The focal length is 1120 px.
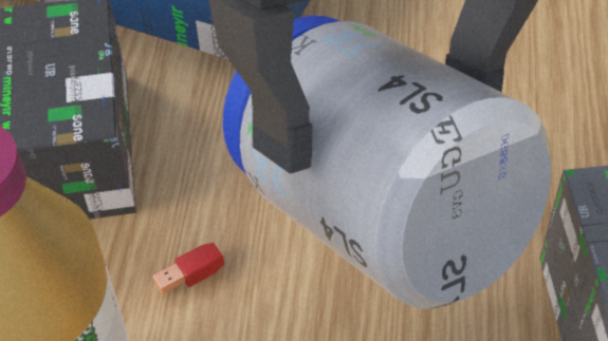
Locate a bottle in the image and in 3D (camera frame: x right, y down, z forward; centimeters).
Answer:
(20, 283), at (-8.8, 3.5, 34.9)

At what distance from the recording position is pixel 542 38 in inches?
23.62

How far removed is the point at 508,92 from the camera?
22.75 inches

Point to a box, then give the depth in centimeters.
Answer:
[43, 93], 50.6 centimeters

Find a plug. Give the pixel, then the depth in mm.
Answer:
[190,268], 507 mm

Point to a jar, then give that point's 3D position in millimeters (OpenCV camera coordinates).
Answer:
(403, 164), at (32, -2, 358)

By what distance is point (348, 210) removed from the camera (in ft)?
1.23

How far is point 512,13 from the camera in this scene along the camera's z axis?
0.41 meters

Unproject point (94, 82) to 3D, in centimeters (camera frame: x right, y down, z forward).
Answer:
(-9.5, -4.0, 50.9)

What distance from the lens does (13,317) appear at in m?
0.35

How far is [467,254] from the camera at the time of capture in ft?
1.27

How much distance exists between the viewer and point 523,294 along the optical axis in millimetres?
506

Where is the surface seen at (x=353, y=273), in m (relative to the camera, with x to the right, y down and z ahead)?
(0.023, 0.048, 0.515)

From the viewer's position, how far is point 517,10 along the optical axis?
0.41 m

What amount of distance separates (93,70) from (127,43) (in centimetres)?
9.4
